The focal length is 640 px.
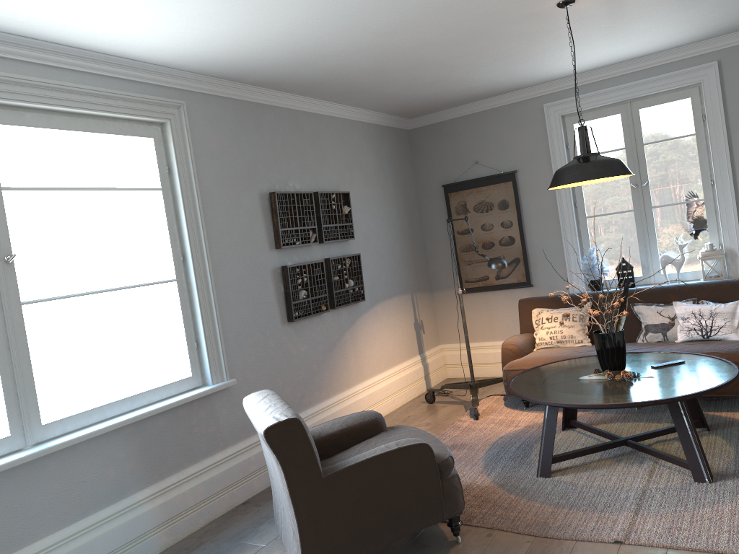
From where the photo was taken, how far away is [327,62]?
426 cm

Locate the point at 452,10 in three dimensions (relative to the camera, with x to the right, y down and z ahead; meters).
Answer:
(0.47, -1.49, 3.64)

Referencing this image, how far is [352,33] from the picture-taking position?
148 inches

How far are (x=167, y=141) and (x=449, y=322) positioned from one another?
3.73 metres

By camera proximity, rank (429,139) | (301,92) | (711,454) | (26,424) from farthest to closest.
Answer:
(429,139) → (301,92) → (711,454) → (26,424)

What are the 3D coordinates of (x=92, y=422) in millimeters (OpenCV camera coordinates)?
(-1440, 776, 3322)

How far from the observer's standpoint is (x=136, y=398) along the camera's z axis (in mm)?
3565

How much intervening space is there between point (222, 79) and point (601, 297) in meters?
2.80

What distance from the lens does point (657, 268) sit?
5677 millimetres

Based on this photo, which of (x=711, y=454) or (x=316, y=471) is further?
(x=711, y=454)

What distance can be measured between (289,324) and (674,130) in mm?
3670

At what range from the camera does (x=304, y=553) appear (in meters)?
2.79

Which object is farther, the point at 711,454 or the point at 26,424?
the point at 711,454

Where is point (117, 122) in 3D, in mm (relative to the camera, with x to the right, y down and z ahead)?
(-1444, -862, 3663)

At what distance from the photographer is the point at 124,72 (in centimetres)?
366

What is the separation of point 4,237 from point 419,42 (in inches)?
105

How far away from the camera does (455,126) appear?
21.2ft

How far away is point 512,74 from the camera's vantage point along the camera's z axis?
5379mm

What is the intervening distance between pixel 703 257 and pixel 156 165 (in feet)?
14.1

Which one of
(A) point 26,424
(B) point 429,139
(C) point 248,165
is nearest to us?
(A) point 26,424

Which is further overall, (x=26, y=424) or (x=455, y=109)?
(x=455, y=109)

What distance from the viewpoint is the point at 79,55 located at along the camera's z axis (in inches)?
134

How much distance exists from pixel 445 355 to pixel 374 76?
3148 mm
